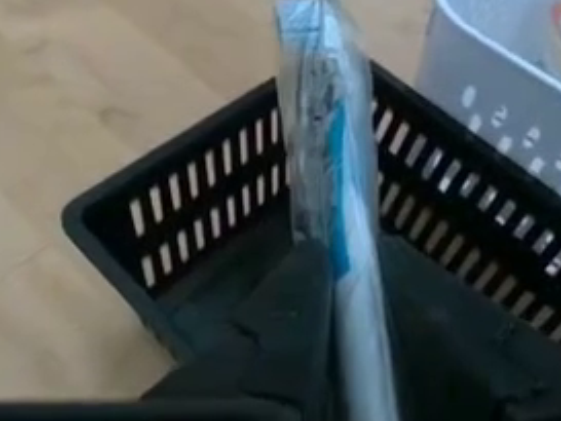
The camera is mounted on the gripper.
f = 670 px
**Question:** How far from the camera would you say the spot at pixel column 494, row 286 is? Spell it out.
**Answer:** twenty-two centimetres

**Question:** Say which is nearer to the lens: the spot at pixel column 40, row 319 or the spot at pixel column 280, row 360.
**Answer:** the spot at pixel column 280, row 360

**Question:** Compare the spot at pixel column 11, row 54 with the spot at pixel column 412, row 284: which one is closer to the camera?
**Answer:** the spot at pixel column 412, row 284

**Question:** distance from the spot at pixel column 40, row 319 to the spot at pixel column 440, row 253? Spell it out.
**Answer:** thirteen centimetres

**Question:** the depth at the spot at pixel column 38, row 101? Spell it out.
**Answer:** twenty-six centimetres

